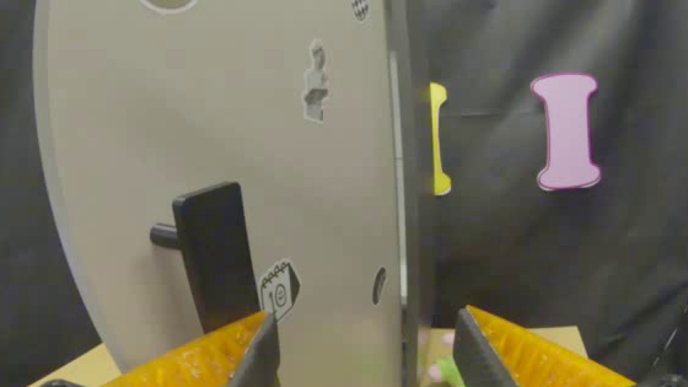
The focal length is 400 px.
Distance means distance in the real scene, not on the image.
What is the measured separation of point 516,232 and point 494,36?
1.809 ft

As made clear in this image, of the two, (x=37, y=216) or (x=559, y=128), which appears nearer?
(x=559, y=128)

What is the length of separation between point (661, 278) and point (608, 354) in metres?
0.33

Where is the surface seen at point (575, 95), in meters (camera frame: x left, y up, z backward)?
(-0.536, 0.255, -0.796)

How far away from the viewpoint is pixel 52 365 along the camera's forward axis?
108.1 cm

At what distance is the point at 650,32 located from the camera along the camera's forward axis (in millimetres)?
683

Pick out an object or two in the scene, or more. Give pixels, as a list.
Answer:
- black handle (213, 256)

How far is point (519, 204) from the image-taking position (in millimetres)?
916

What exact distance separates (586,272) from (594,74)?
0.58m

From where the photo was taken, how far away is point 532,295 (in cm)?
97.0

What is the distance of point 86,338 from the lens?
3.693 feet

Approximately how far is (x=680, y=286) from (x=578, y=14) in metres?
0.89

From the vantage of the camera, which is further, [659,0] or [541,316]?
[541,316]

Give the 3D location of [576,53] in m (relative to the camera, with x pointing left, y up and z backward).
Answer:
(-0.541, 0.368, -0.770)

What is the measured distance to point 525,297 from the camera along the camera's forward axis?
3.214ft

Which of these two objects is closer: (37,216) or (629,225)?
(629,225)

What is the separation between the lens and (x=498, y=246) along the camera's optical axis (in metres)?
0.96

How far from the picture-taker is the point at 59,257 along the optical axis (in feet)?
3.52
